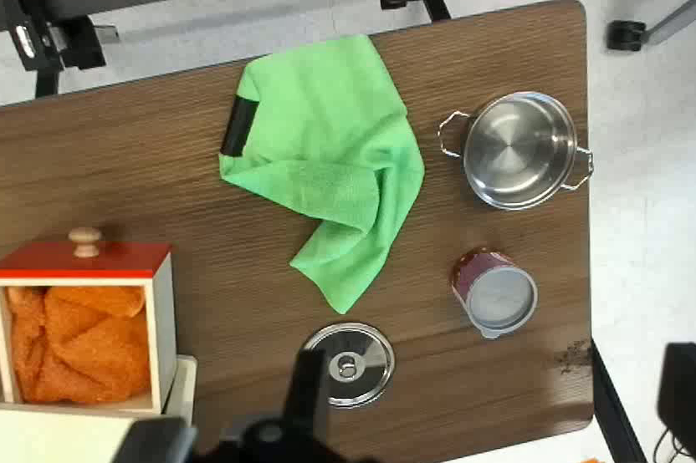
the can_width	6.5 cm
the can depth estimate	55.4 cm
